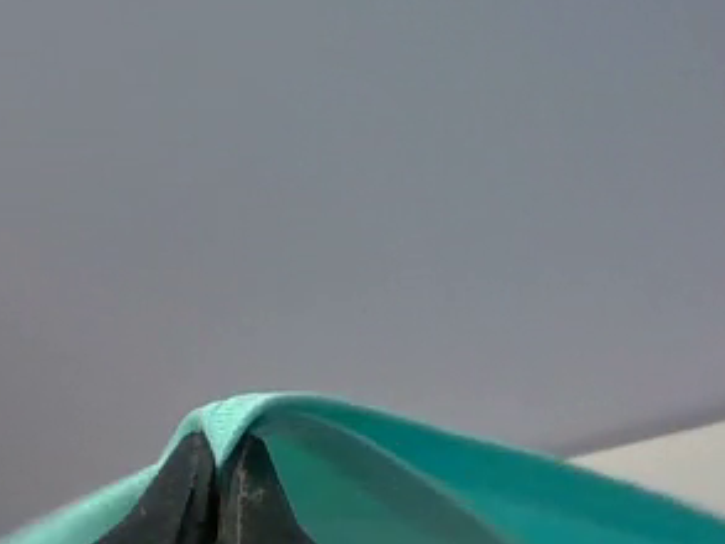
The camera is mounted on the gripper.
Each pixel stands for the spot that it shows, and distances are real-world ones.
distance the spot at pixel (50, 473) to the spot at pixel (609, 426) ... 0.618 m
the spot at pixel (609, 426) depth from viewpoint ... 0.928 m
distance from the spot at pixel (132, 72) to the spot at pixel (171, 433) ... 0.405 m
